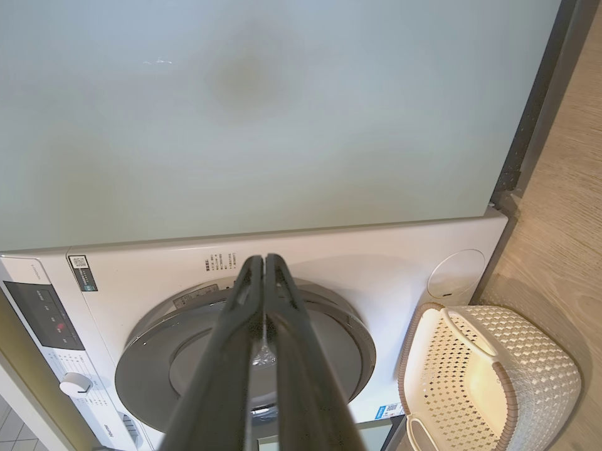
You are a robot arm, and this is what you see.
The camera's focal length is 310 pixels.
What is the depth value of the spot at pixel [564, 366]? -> 45.3 centimetres
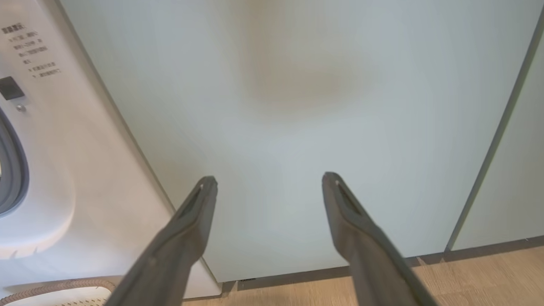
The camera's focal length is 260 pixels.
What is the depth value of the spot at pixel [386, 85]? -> 25.7 centimetres
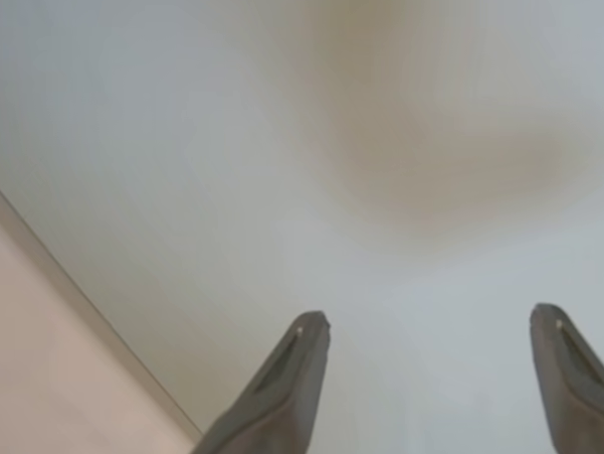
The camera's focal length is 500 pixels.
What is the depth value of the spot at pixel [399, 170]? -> 22.0 centimetres
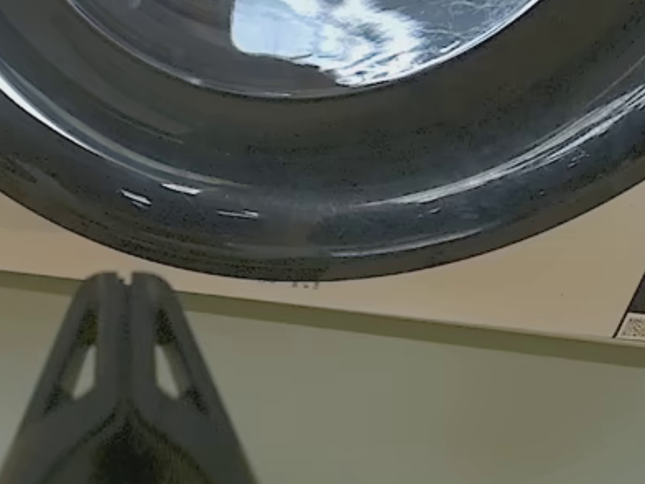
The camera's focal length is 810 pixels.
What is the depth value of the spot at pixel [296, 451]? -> 60.7 centimetres
